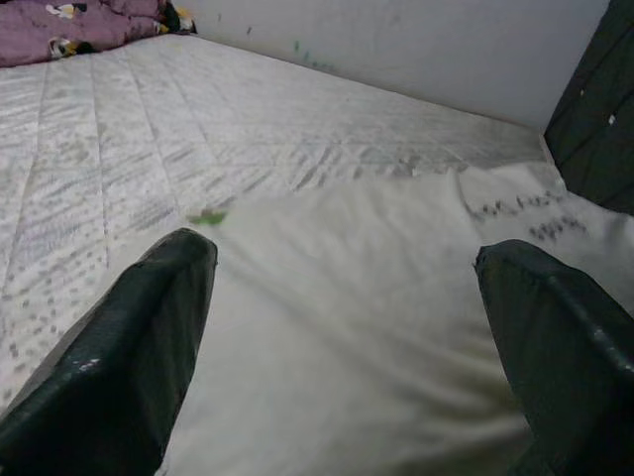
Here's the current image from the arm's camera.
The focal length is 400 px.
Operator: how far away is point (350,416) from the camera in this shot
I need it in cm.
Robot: 22.1 cm
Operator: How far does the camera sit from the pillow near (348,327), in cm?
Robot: 25.9 cm
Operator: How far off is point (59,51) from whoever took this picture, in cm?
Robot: 104.6 cm
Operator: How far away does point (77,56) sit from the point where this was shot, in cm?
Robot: 107.7 cm
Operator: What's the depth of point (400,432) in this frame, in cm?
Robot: 22.4 cm
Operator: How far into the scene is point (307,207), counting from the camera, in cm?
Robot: 37.9 cm
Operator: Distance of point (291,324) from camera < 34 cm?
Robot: yes
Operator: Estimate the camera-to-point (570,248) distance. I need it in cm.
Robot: 36.6 cm
